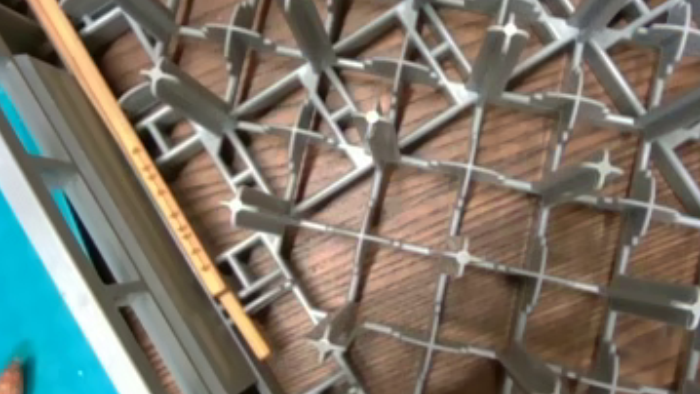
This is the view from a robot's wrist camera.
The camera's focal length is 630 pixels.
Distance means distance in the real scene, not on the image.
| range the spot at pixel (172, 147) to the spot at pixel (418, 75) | 11.8 centimetres. |
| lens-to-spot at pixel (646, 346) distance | 27.2 centimetres. |
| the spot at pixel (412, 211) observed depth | 28.9 centimetres. |
